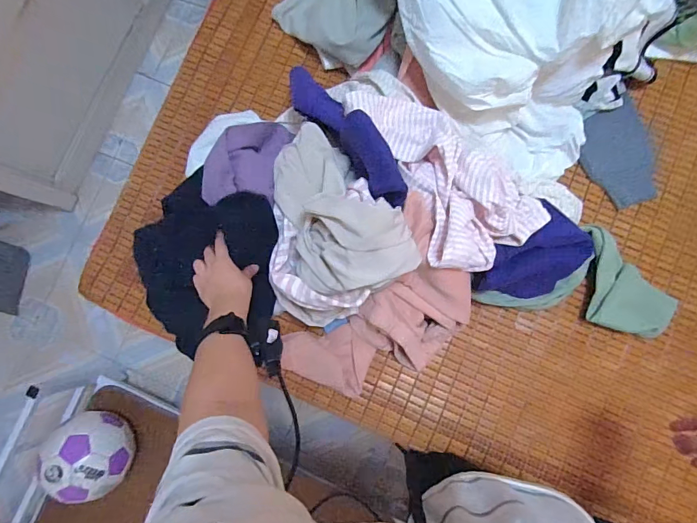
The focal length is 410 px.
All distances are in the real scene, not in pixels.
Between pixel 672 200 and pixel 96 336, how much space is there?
1557 millimetres

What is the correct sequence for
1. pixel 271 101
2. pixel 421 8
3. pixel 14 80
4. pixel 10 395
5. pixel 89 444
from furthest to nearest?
pixel 10 395
pixel 14 80
pixel 89 444
pixel 271 101
pixel 421 8

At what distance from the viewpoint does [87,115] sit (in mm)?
1341

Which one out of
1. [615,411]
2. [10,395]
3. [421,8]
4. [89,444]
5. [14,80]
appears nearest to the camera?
[421,8]

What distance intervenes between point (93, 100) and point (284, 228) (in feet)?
3.717

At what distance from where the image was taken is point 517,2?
1.949ft

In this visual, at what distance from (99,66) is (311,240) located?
1.212 metres

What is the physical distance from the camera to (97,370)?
1.271 meters

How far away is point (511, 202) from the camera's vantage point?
0.637 metres

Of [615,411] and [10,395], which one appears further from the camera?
[10,395]

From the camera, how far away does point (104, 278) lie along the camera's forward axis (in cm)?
81.6

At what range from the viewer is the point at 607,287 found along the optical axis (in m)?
0.731

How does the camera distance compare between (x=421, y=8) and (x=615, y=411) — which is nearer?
(x=421, y=8)

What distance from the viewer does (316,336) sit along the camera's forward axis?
0.766 meters

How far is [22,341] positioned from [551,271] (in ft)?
5.331

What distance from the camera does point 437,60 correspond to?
658mm

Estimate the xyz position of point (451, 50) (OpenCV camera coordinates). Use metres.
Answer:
(0.162, -0.333, 0.643)

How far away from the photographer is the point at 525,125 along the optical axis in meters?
0.713

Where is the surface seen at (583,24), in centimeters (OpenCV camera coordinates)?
(32.6, -32.9, 56.6)

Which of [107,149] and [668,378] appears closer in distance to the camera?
[668,378]

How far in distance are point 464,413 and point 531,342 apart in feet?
0.588

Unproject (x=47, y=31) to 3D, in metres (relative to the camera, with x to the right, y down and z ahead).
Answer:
(-0.868, -0.664, 1.176)

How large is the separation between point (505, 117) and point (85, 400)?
4.245 feet
